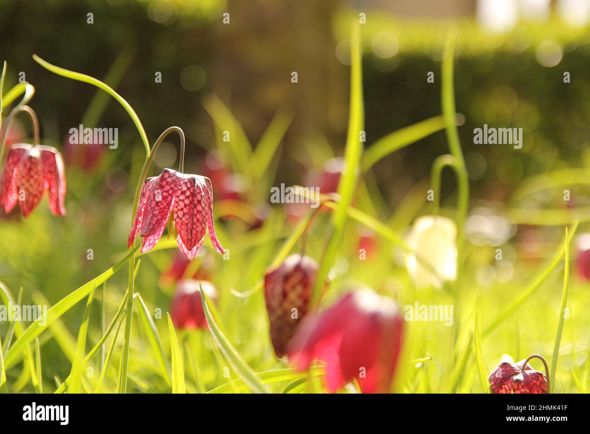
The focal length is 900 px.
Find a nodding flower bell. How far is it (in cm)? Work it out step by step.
Location: (176, 204)
Edge pixels: (169, 128), (188, 258)
Apparent span = sqrt((188 - 169)^2 + (258 - 128)^2) = 131 px
Real span ≈ 5.6 cm
Distance from the camera = focal length * real span / apparent span = 900 * 5.6 / 131 = 38.5 cm
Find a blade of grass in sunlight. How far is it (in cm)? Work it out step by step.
Location: (349, 169)
Edge pixels: (314, 304), (359, 25)
Apparent span = sqrt((359 - 314)^2 + (304 - 25)^2) = 283 px
Real span ≈ 11.5 cm
Distance from the camera = focal length * real span / apparent span = 900 * 11.5 / 283 = 36.6 cm
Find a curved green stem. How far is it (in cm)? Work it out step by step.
Location: (133, 256)
Edge pixels: (118, 388), (165, 129)
Apparent span = sqrt((165 - 118)^2 + (388 - 129)^2) = 263 px
Real span ≈ 10.7 cm
Distance from the camera = focal length * real span / apparent span = 900 * 10.7 / 263 = 36.6 cm
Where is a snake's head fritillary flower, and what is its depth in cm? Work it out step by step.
Location: (352, 341)
Edge pixels: (288, 352), (401, 333)
Apparent span = sqrt((401 - 288)^2 + (352 - 333)^2) = 115 px
Real span ≈ 3.9 cm
Distance from the camera = focal length * real span / apparent span = 900 * 3.9 / 115 = 30.5 cm
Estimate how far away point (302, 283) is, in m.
0.398
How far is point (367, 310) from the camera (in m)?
0.306
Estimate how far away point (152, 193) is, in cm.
37.8
